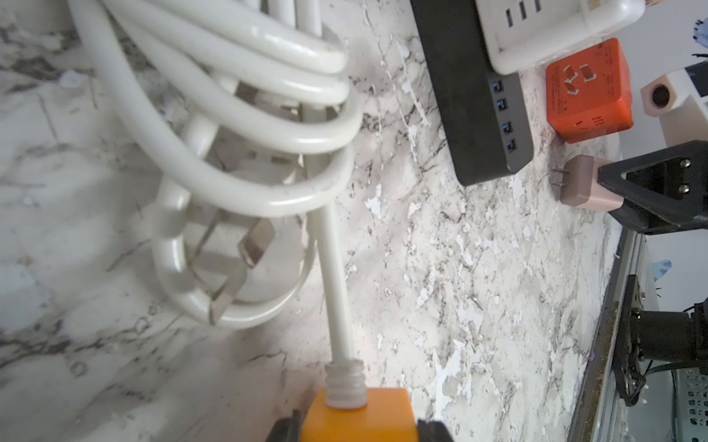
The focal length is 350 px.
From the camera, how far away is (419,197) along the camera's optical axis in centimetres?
18.3

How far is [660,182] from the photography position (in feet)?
1.03

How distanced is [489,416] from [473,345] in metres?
0.05

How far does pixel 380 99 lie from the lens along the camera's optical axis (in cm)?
16.8

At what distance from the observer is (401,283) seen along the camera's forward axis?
16.6 centimetres

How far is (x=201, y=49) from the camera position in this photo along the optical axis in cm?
7.5

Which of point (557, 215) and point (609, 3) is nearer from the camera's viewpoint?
point (609, 3)

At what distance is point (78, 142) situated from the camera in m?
0.09

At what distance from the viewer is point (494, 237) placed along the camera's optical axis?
0.776ft

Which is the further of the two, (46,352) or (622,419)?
(622,419)

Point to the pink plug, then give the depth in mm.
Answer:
[577,188], 316 mm

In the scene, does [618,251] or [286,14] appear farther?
[618,251]

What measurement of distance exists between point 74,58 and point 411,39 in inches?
6.08

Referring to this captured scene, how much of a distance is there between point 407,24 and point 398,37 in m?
0.01

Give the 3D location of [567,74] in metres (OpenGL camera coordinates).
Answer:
(0.196, 0.125, -0.327)

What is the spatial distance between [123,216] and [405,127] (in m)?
0.13

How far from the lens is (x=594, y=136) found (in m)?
0.35

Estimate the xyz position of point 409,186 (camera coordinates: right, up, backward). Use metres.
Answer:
(0.028, 0.016, -0.178)
